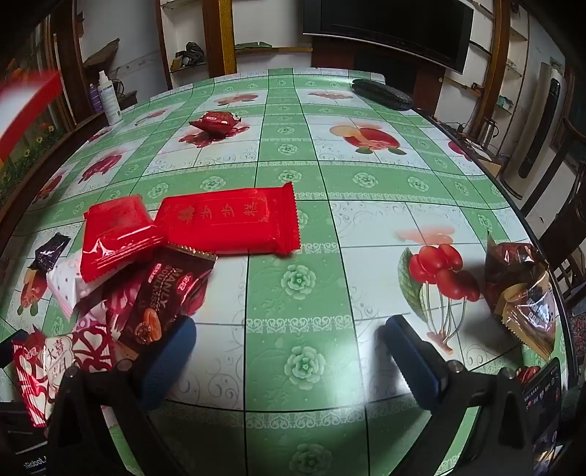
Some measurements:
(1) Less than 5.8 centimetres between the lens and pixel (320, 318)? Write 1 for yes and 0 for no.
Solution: 0
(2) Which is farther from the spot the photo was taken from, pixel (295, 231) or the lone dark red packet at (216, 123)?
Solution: The lone dark red packet at (216, 123) is the more distant one.
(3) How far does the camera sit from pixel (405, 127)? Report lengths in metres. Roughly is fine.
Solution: Depth: 0.29 metres.
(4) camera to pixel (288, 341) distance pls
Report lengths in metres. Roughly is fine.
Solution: The depth is 0.11 metres.
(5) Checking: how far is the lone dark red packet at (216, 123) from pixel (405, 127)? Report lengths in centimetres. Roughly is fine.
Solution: roughly 28 centimetres
